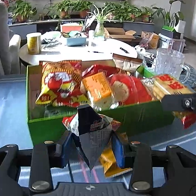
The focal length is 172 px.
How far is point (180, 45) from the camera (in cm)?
266.2
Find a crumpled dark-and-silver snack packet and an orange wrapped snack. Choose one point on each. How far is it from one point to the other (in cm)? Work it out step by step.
Crumpled dark-and-silver snack packet: at (90, 131), depth ≈ 13.1 cm
Orange wrapped snack: at (97, 87), depth ≈ 30.5 cm
Offset across the image ≈ 4.4 cm
Depth offset = 30.5 − 13.1 = 17.4 cm
Distance = √(offset across the image² + depth offset²) = √(4.4² + 17.4²) = 17.9 cm
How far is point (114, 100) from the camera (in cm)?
28.5
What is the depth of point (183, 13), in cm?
339.3
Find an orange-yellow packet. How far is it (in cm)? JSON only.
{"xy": [110, 162], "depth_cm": 23.3}
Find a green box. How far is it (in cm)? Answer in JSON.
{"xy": [49, 127], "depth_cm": 23.6}
